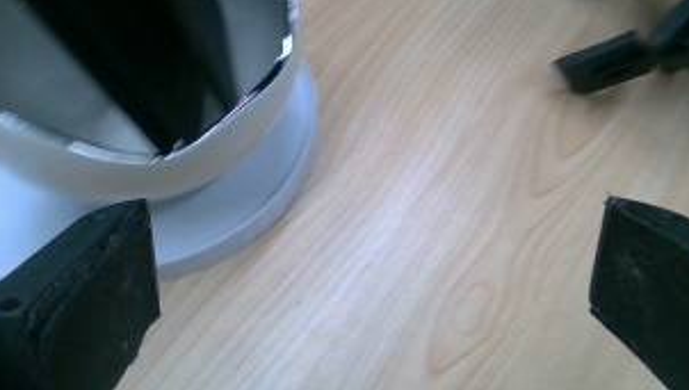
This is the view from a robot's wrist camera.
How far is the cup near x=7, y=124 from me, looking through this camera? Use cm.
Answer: 14.3 cm
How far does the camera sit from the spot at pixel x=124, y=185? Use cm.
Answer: 16.4 cm
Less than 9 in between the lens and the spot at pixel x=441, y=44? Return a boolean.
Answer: false
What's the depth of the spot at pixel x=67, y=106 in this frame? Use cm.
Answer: 21.7 cm
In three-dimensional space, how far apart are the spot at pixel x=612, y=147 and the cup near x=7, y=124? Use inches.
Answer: 10.2 in
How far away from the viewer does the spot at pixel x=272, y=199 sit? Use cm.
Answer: 21.8 cm
